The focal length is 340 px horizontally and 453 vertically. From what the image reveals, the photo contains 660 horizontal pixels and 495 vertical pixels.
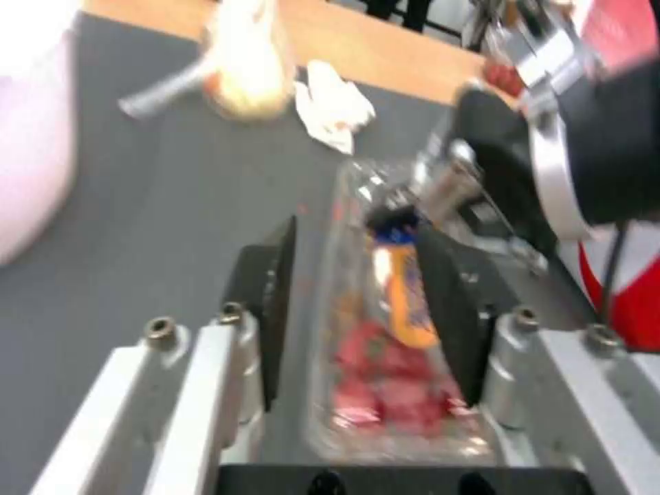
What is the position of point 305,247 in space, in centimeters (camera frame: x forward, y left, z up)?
(25.5, 1.9, 0.1)

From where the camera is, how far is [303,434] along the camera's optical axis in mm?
179

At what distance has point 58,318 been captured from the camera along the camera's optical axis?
0.173 metres

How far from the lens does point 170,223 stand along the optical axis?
22.9 cm

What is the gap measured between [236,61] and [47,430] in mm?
240

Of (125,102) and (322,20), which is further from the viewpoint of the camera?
(322,20)

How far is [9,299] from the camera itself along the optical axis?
0.559ft

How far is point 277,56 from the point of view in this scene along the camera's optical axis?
311 millimetres

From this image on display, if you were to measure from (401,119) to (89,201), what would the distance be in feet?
1.129

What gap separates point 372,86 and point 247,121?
0.215m

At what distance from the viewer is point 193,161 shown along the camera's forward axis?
0.270 metres

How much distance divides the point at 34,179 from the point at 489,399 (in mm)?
230

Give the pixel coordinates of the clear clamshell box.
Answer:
(384,330)

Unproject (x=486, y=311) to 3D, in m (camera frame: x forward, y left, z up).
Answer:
(0.087, -0.041, -0.012)

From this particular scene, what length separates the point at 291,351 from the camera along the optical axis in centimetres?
20.3

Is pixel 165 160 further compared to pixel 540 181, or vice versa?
pixel 165 160

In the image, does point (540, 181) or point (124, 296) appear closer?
point (540, 181)

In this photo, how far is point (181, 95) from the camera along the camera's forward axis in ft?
1.025
